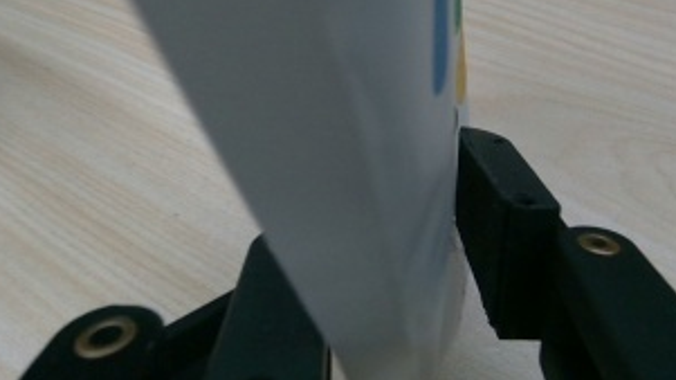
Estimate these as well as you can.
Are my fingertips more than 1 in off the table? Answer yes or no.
Yes
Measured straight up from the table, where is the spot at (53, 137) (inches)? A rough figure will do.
0 in
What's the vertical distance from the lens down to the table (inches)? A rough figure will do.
5 in
